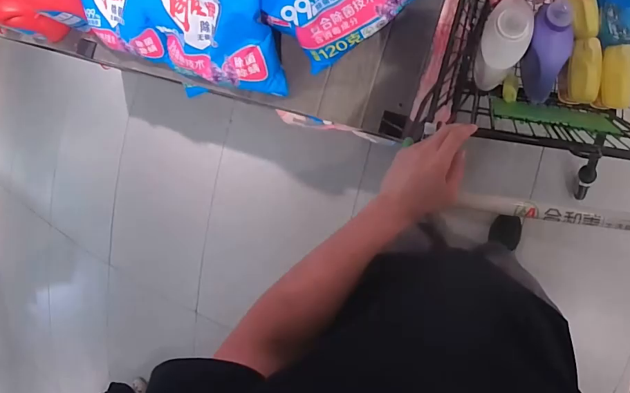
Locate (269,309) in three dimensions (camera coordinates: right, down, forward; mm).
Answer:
(-49, 113, 421)

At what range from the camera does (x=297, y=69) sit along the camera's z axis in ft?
2.326

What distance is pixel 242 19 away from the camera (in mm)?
570

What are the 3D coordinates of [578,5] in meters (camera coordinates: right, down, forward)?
(0.535, -0.410, 0.703)

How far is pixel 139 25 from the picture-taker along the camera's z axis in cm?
69.4

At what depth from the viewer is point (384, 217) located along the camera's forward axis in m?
0.496

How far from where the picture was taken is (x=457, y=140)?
1.669ft

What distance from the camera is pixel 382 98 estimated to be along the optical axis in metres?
0.654

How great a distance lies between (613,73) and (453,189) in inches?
20.82

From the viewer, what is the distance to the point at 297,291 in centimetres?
43.5

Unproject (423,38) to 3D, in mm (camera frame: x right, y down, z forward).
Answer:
(165, -251, 626)

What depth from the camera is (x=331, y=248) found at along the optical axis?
0.482 metres

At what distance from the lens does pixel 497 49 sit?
71.5cm
